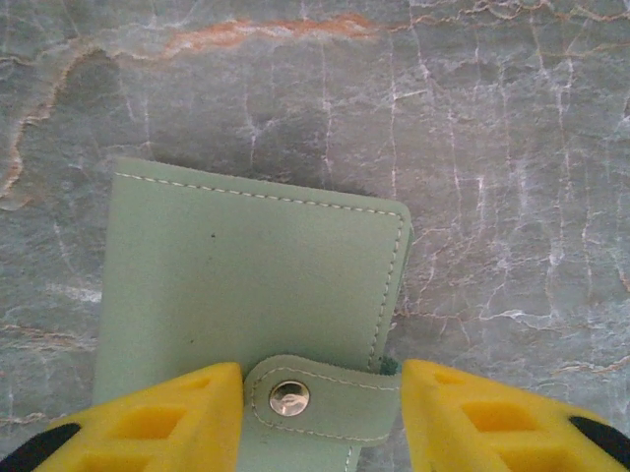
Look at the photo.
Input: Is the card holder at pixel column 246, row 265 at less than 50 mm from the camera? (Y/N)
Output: N
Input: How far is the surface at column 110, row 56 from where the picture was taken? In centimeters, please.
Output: It's roughly 9.6 cm from the lens.
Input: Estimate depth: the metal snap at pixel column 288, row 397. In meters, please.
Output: Estimated at 0.088 m.
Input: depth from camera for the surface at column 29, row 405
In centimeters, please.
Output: Close to 11.2 cm.
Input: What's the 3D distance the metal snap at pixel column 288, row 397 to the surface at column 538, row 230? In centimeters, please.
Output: They're about 9.0 cm apart.
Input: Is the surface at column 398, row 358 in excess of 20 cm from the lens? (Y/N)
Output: N
